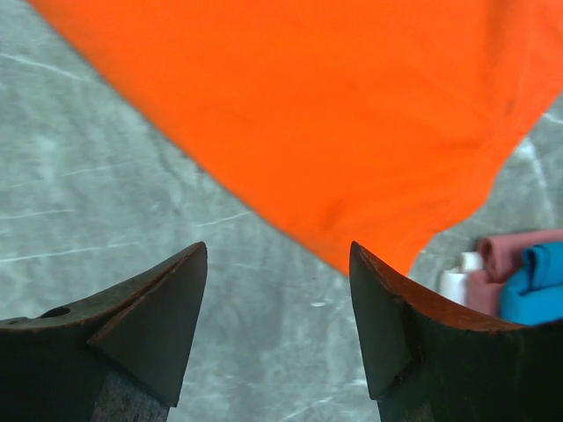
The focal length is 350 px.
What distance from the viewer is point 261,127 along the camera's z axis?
7.45 inches

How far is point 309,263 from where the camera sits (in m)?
0.23

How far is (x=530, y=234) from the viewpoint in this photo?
9.96 inches

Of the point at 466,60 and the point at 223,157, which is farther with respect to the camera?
the point at 466,60

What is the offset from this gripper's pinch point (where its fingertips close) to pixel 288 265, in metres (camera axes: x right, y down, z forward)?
(0.006, 0.017, 0.073)

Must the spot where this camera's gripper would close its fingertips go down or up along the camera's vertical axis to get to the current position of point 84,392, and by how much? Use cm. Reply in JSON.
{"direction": "down", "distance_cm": 1.6}

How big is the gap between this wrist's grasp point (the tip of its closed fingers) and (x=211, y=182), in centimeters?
6.6

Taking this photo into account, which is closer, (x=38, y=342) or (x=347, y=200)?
(x=38, y=342)

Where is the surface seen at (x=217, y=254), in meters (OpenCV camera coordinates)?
(-0.042, 0.027, 0.206)

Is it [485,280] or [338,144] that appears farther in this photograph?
[485,280]

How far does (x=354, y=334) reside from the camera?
0.26 m

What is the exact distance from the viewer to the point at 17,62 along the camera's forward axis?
15.1cm

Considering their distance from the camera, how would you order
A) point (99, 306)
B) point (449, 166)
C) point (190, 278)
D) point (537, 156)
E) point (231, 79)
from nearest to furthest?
point (99, 306)
point (190, 278)
point (231, 79)
point (449, 166)
point (537, 156)

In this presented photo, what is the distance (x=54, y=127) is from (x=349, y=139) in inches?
6.03

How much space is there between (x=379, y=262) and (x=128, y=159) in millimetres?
134

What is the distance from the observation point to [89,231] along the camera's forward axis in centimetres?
18.1

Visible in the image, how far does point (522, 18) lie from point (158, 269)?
0.825 ft

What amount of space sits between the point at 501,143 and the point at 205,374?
0.839 ft

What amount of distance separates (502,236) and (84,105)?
0.914ft

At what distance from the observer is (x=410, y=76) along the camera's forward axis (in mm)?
204

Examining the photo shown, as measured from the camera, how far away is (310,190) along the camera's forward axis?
0.21 metres

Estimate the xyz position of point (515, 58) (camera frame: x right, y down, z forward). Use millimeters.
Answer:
(145, -96, 218)

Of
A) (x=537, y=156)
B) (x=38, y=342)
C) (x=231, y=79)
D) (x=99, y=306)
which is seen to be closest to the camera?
(x=38, y=342)

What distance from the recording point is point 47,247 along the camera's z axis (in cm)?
17.8

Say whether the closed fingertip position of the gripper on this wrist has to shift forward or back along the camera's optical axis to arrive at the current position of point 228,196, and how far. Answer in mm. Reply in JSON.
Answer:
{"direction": "forward", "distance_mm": 48}

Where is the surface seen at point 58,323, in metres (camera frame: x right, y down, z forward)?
(-0.044, 0.022, 0.065)

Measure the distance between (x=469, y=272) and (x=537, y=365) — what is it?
23.4 centimetres
